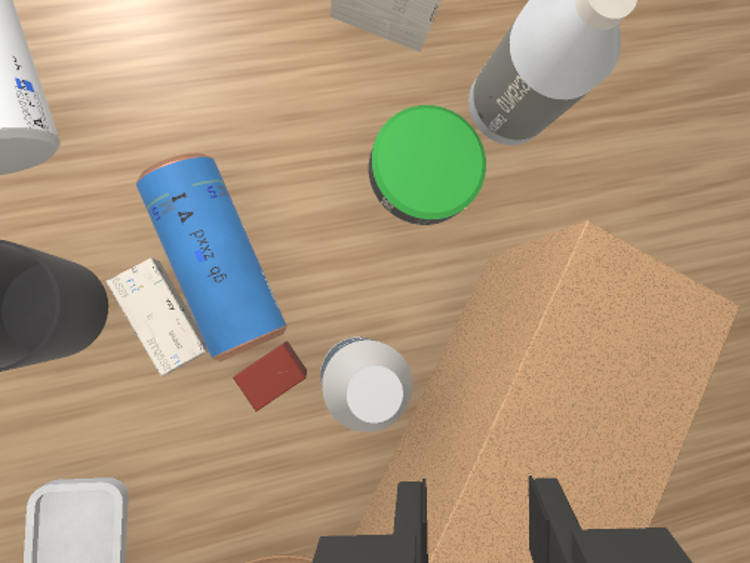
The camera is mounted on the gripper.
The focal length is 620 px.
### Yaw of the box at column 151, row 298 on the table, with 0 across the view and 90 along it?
60 deg

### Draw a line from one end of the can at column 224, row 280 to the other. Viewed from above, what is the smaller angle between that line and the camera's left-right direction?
66 deg

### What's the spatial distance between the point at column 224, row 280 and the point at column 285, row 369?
7.0 cm

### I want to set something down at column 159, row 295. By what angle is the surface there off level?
0 deg

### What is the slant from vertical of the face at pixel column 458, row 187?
90 deg

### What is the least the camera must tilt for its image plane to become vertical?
83 deg

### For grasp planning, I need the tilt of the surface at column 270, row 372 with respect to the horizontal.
0 deg

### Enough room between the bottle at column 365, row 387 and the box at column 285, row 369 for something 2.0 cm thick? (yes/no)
no

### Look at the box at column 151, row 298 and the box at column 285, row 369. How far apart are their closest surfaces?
2.7 cm

